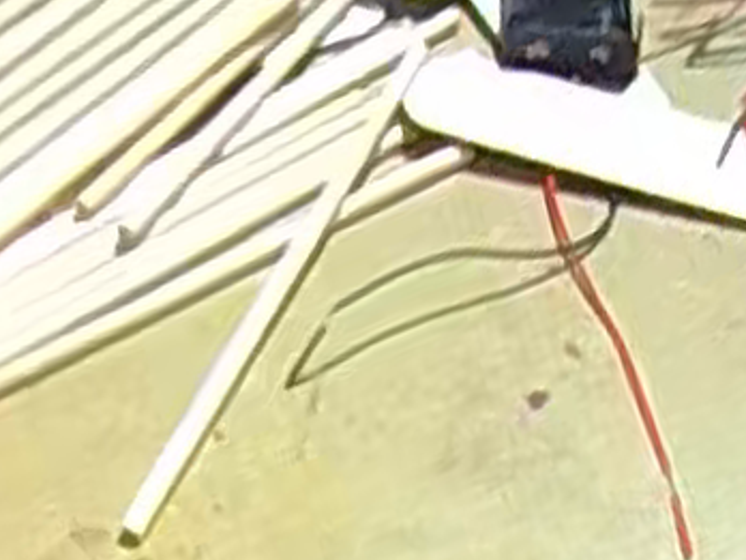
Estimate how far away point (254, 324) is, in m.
0.362
